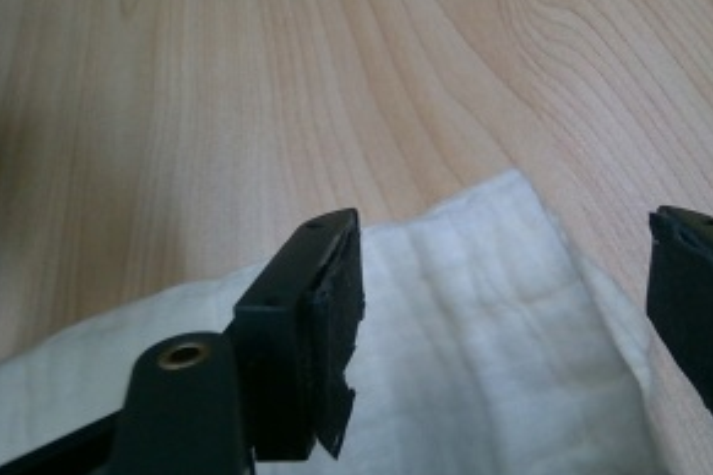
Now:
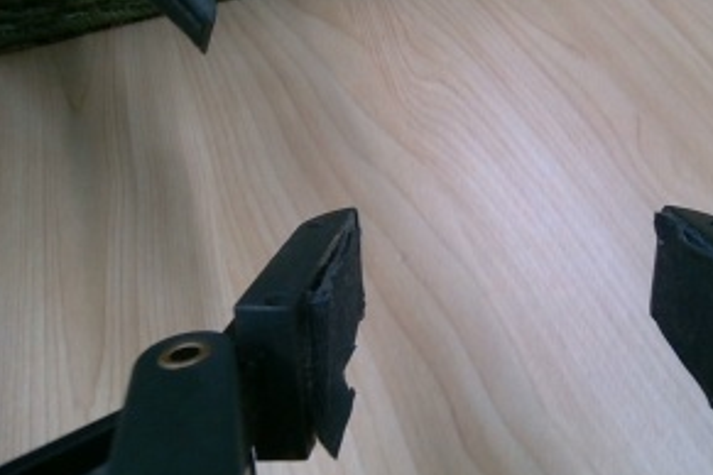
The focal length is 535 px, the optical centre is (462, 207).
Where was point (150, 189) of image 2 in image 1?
[196, 118]
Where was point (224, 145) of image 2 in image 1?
[288, 71]
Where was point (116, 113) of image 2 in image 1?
[170, 22]
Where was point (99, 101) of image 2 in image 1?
[153, 6]
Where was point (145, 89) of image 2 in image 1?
out of view
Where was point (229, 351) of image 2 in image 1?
on the gripper
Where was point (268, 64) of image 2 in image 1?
out of view
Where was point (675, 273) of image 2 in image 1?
on the gripper
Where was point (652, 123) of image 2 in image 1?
out of view
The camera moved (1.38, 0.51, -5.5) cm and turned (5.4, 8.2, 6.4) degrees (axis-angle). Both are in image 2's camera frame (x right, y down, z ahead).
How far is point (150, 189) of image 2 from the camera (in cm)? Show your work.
In image 1: (196, 118)
Lens distortion: small
With the camera's turn undone = (196, 118) rotated by (-5.4, -8.2, -6.4) degrees = (89, 201)
Shift in x = 89 - 150 = -61 px
Pixels from centre = 89 - 462 = -373 px
Depth = (focal length · move right - pixels from centre · move ahead) / shift = (535 · 1.38 - (-373) · (-5.5)) / (-61) = (738.3 - 2051.5) / (-61) = -1313.2 / (-61) = 21.5 cm
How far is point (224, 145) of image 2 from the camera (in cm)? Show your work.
In image 1: (288, 71)
Lens distortion: small
With the camera's turn undone = (288, 71) rotated by (-5.4, -8.2, -6.4) degrees = (191, 142)
Shift in x = 191 - 224 = -33 px
Pixels from centre = 191 - 462 = -271 px
Depth = (focal length · move right - pixels from centre · move ahead) / shift = (535 · 1.38 - (-271) · (-5.5)) / (-33) = (738.3 - 1490.5) / (-33) = -752.2 / (-33) = 22.8 cm
